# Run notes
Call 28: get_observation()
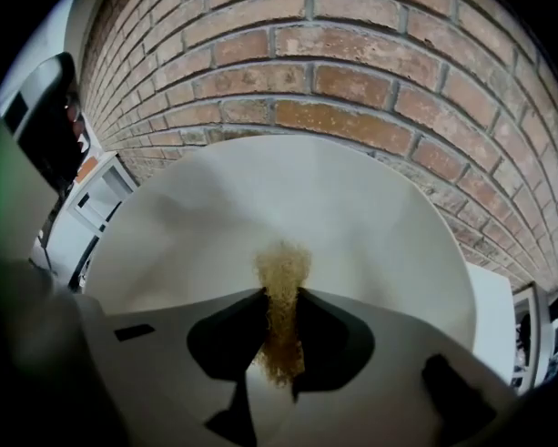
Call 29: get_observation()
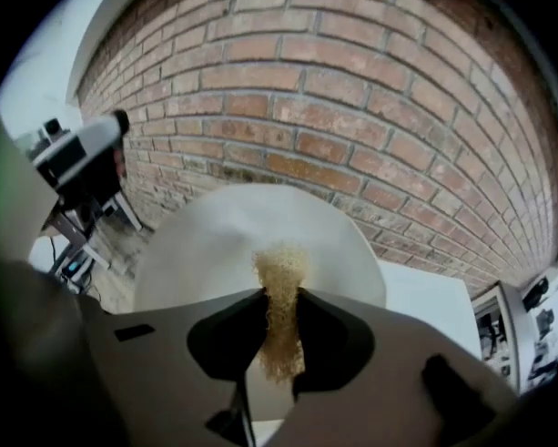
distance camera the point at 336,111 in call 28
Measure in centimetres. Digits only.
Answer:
16.4
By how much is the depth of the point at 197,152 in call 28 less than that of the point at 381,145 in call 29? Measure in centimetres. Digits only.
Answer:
8.9
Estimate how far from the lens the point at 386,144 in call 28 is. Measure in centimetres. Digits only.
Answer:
16.6
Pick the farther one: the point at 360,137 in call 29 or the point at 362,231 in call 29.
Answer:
point at 362,231 in call 29
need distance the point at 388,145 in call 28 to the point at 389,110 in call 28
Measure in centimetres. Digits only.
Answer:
5.5
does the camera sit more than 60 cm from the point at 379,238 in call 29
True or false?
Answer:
false
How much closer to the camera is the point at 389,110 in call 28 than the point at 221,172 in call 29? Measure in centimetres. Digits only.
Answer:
25.3
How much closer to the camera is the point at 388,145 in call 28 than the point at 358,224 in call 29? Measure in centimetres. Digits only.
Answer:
18.9
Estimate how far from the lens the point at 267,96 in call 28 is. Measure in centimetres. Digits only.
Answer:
18.1
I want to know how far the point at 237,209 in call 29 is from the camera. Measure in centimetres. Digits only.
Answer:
22.9
